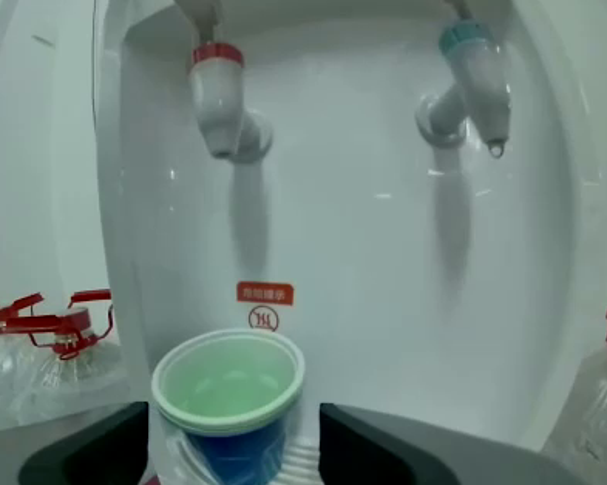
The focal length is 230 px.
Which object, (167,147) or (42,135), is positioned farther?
(42,135)

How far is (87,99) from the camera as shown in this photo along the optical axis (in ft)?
1.405

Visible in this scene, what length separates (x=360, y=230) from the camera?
13.4 cm

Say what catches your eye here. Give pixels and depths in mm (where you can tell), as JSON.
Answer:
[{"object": "red tap", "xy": [220, 88], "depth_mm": 87}, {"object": "water dispenser", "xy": [352, 250]}, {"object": "cup", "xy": [229, 390]}]

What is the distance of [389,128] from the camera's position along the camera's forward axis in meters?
0.131

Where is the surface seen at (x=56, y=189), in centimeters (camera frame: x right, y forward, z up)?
(-70.3, 45.1, 20.6)

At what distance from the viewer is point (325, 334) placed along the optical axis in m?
0.135

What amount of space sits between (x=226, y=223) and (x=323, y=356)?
102mm

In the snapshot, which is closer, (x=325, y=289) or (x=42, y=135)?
(x=325, y=289)

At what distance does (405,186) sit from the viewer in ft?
0.430

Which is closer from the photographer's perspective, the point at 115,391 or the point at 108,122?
the point at 108,122

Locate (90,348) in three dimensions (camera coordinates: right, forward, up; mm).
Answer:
(-305, 222, -148)

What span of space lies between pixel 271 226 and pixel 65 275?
2.489 feet

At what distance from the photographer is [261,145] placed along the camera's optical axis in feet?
0.446

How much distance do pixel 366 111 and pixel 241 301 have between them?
0.133 meters

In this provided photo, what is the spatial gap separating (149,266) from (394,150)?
0.160m

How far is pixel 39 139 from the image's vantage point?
0.422 m

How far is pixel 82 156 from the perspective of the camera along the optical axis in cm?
43.4
